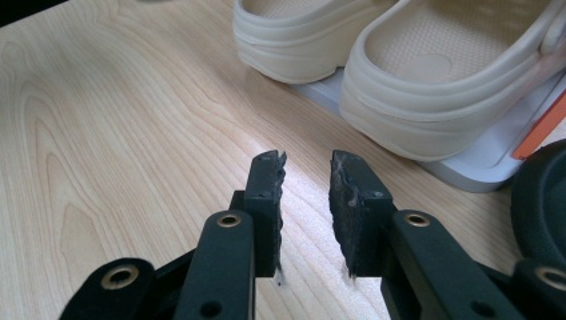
Prompt: Can you tell how far the cream clogs at (427,86) is from the camera? In centimeters, please.
Response: Approximately 13.7 cm.

Prompt: Can you tell how far the point at (301,96) is from the camera? In centimeters, please.
Response: Approximately 23.3 cm.

Prompt: Can you tell how far the point at (112,90) is from the camera? In centimeters, please.
Response: Approximately 26.4 cm.

Prompt: Can you tell how far the point at (317,80) is from the camera? In centimeters, please.
Response: Approximately 22.5 cm.

Prompt: Can you tell how far the point at (542,72) is from the camera? In centimeters, please.
Response: Approximately 17.3 cm.

Prompt: Can you tell how far the point at (35,32) is from the camera? In centimeters, please.
Response: Approximately 34.0 cm.

Prompt: For this image, determine the depth of the point at (119,47). In centimeters, please.
Response: Approximately 30.3 cm.

